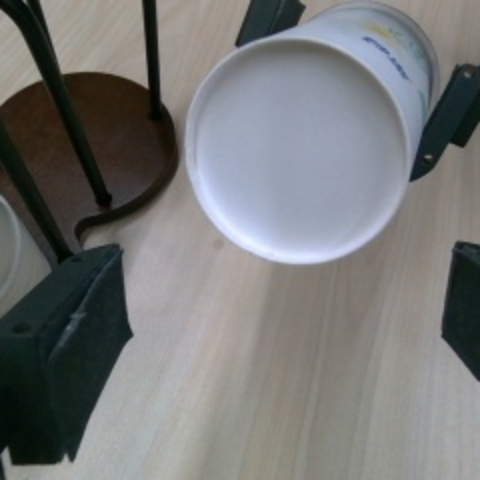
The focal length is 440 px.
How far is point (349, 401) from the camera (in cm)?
20.0
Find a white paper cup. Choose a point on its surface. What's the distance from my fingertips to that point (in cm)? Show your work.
Where the fingertips would meet: at (281, 269), depth: about 11.4 cm
White paper cup: at (311, 111), depth: about 9.7 cm
Ahead = object depth - fingertip depth = 9.7 - 11.4 = -1.7 cm
Right of the fingertips: about 0.5 cm
Down from the fingertips: about -3.6 cm
Straight-line distance = sqrt(ahead^2 + right^2 + down^2) = sqrt((-1.7)^2 + 0.5^2 + (-3.6)^2) = 4.0 cm
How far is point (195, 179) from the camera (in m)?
0.11
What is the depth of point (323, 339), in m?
0.21
